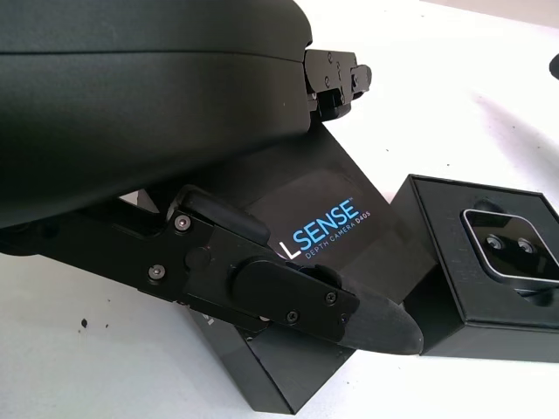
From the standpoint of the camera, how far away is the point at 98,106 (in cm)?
4.8

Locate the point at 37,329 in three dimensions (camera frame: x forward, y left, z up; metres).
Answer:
(0.145, 0.103, -0.053)

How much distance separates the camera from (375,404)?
150 millimetres

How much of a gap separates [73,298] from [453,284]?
168 mm

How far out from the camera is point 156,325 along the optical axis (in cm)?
15.4

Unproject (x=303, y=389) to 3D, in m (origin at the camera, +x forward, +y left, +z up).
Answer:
(0.104, -0.008, -0.056)

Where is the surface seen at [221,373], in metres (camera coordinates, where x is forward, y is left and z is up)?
(0.149, 0.025, -0.073)

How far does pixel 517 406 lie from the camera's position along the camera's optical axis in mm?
161

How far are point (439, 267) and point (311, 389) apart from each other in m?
0.080

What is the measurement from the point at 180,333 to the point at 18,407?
0.062 meters

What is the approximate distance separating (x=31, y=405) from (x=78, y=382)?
0.016 m

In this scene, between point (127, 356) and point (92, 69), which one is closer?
point (92, 69)

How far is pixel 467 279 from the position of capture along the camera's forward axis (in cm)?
14.6

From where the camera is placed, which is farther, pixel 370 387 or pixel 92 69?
pixel 370 387

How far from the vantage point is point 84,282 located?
0.522 feet

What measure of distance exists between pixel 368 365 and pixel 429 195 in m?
0.088

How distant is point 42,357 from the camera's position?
5.48 inches

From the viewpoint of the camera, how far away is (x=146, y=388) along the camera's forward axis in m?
0.140

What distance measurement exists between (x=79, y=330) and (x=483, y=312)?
17.1 centimetres

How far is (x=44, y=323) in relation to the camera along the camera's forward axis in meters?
0.146
